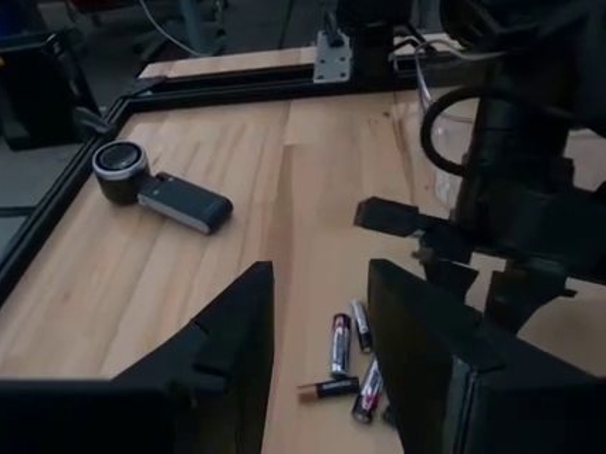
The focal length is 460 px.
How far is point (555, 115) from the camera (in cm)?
24.3
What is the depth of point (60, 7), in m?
3.695
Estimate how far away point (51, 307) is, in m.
0.422
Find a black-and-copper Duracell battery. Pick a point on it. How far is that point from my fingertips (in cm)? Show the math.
Where the fingertips would meet: pixel (314, 283), depth ≈ 11.0 cm
Black-and-copper Duracell battery: pixel (342, 319), depth ≈ 35.3 cm
Ahead = object depth − fingertip depth = 35.3 − 11.0 = 24.3 cm
Right of the fingertips ≈ 4.5 cm
Down from the fingertips ≈ 7.1 cm
Straight-line distance = √(ahead² + right² + down²) = √(24.3² + 4.5² + 7.1²) = 25.7 cm
